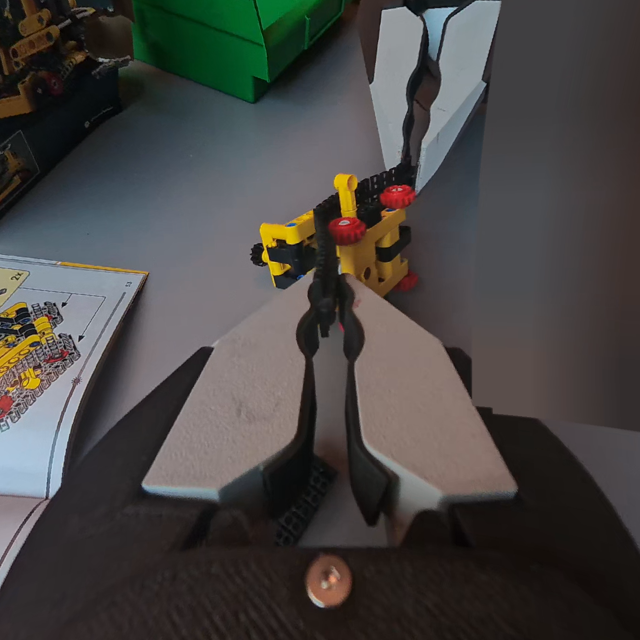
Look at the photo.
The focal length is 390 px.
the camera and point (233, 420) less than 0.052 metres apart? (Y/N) N
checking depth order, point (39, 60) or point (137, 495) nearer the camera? point (137, 495)
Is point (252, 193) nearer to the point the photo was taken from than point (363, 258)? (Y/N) N
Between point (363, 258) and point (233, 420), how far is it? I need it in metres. 0.118 metres
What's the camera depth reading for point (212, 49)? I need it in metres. 0.282 metres
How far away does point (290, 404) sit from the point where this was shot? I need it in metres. 0.080 metres
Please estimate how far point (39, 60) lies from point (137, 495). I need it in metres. 0.257 metres
